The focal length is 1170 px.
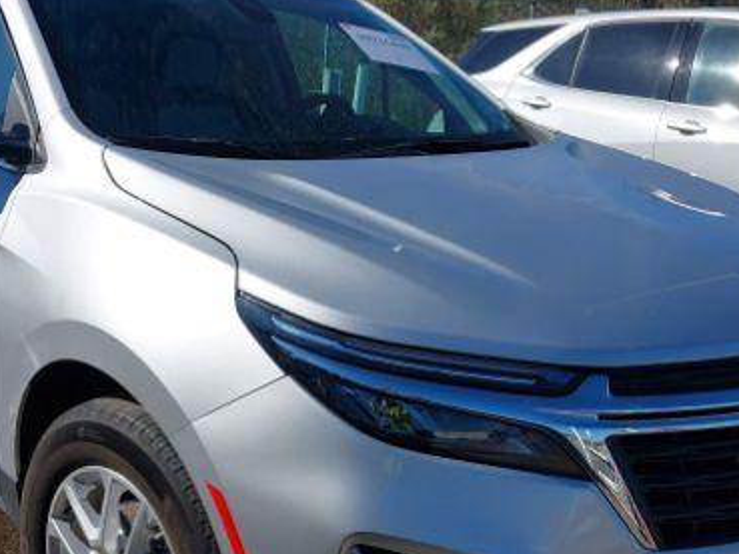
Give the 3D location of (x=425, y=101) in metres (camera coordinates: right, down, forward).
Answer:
(0.17, -0.54, 3.63)

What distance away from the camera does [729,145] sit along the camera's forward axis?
621cm

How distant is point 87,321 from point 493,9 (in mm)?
12765

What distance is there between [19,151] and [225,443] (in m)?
1.13

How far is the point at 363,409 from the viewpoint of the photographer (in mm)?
2013

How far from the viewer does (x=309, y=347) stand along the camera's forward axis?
6.82ft

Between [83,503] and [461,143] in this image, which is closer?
[83,503]

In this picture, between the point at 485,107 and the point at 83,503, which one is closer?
the point at 83,503

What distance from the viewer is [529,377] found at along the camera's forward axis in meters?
2.05

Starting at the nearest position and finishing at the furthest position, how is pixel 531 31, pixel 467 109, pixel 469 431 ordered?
pixel 469 431 → pixel 467 109 → pixel 531 31

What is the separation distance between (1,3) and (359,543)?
1.99 metres

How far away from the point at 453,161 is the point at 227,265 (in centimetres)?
101

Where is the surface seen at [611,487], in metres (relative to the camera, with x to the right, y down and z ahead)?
(0.41, 0.36, 2.00)

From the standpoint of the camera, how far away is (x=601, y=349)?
2091 millimetres

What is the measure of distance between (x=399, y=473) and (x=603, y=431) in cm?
36

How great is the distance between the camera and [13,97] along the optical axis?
3007 mm

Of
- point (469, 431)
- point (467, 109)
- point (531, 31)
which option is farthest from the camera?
point (531, 31)

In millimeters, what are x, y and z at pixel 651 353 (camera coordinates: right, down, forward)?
(503, 137, 2115)

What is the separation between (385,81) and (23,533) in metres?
1.76

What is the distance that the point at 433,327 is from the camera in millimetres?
2093

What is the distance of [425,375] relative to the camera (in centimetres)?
204

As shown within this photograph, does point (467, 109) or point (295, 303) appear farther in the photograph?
point (467, 109)

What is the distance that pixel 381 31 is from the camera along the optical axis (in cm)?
395
